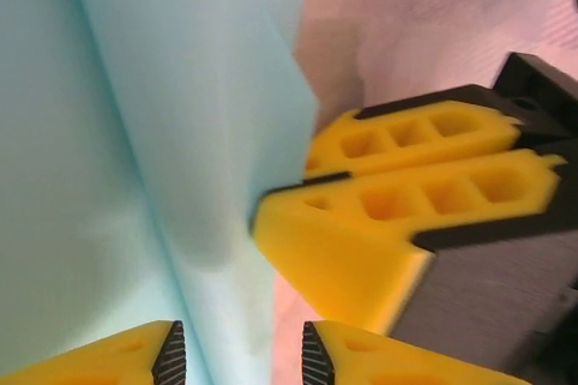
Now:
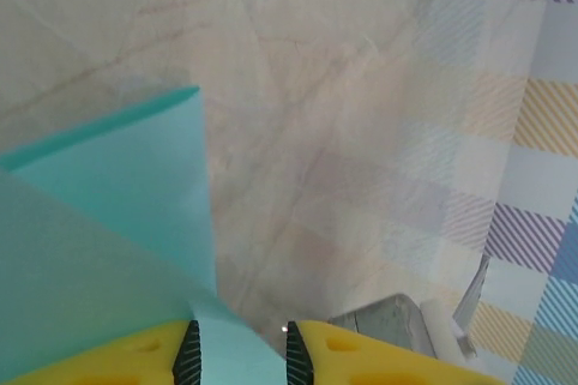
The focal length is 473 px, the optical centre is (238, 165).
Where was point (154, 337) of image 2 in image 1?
on the gripper
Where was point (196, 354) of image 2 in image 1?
on the gripper
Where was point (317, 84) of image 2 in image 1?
[434, 10]
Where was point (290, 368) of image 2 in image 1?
on the gripper
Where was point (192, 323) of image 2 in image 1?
on the gripper
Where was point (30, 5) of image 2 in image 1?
out of view
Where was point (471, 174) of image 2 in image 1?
hidden
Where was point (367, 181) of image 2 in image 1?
hidden
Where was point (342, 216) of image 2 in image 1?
hidden
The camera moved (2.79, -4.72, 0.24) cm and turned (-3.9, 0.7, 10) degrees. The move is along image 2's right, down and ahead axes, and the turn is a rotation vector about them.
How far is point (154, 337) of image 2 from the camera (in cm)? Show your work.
Same point in image 1: it moves with the camera, so can't triangulate
Depth ~ 8.0 cm
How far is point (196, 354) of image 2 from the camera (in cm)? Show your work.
Same point in image 1: it moves with the camera, so can't triangulate
Depth ~ 8.6 cm
